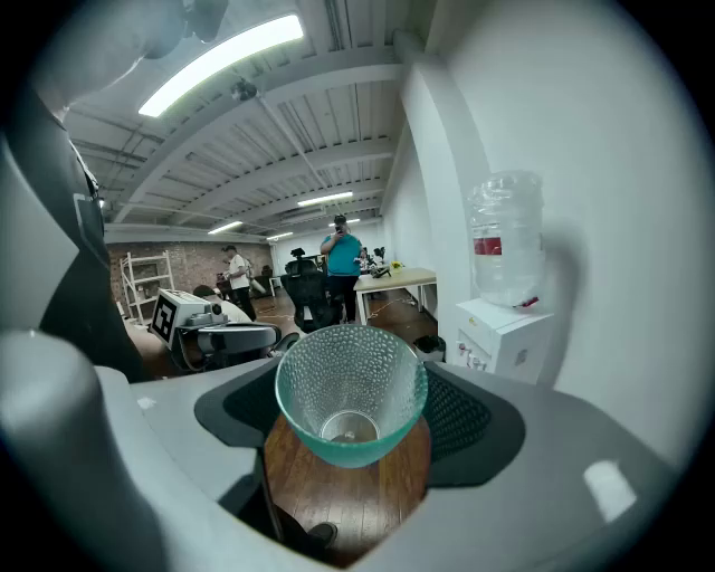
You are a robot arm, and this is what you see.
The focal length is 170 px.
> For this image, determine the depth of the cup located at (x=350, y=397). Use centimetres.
9.8 cm
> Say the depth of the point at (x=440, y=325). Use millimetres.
1435 mm
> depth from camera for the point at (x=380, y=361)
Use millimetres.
96 mm
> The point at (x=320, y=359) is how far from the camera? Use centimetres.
9.3 cm
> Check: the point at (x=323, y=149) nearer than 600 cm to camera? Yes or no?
Yes
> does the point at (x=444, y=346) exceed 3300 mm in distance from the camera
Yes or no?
No
